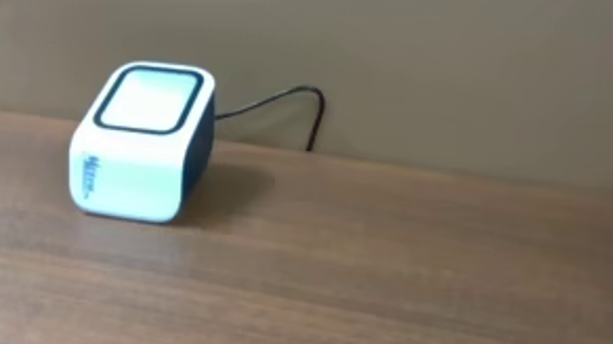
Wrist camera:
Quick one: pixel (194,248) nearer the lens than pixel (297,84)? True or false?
True.
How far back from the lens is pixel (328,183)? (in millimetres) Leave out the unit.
586
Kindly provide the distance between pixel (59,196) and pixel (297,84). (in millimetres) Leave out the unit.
228
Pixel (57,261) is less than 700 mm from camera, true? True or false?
True.
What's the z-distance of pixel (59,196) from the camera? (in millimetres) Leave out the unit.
539
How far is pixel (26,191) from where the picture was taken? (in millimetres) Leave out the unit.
543
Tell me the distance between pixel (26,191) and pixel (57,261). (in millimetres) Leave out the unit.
111
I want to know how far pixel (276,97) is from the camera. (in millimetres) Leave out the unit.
632
